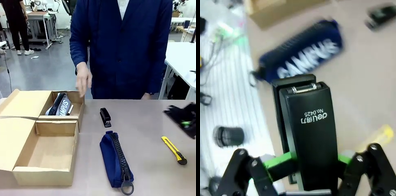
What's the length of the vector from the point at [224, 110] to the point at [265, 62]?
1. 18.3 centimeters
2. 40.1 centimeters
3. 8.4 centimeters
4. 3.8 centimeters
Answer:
2
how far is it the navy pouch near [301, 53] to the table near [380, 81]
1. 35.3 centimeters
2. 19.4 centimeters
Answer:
2
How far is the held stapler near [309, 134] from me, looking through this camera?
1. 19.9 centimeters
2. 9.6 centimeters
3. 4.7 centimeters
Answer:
2
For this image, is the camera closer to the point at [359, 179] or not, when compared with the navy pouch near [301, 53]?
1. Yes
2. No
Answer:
1
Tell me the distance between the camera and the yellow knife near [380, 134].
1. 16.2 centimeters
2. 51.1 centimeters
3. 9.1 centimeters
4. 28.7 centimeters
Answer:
4
